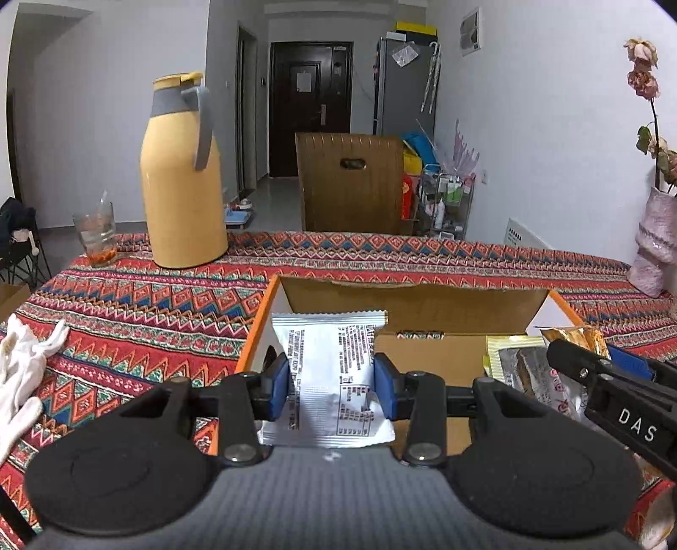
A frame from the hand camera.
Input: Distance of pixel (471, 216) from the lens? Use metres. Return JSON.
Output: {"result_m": 1.91}
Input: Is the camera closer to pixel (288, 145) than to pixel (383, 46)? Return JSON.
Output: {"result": false}
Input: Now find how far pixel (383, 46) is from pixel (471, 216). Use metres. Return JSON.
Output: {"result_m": 1.81}
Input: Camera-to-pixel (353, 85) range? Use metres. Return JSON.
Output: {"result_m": 3.94}
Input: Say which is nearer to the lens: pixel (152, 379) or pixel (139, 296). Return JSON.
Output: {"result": "pixel (152, 379)"}
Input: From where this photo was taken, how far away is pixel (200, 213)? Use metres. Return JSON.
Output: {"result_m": 0.46}
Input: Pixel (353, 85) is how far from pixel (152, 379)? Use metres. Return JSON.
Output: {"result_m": 4.73}
